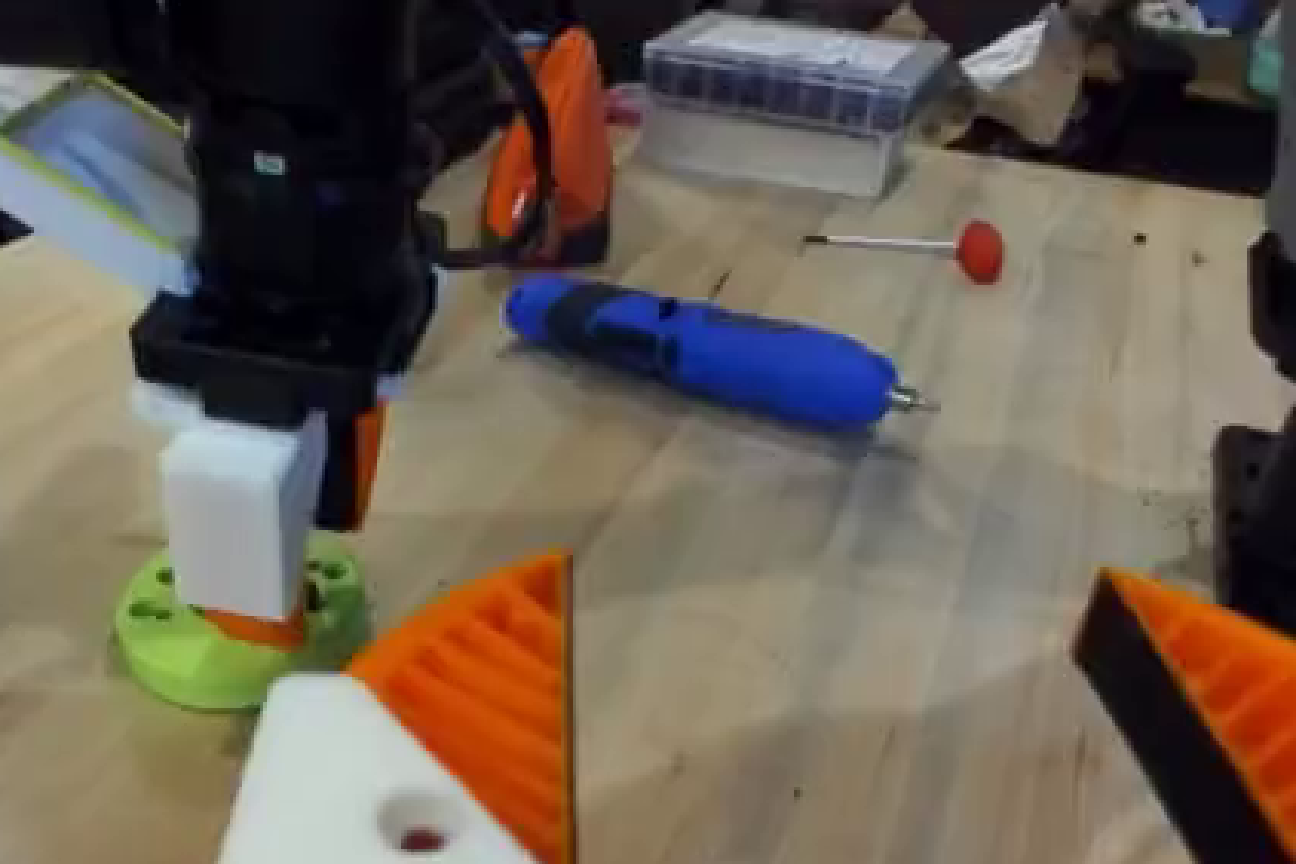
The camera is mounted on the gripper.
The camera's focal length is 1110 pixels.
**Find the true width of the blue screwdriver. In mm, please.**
45

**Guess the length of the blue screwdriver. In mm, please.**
227

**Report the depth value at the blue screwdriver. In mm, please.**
528

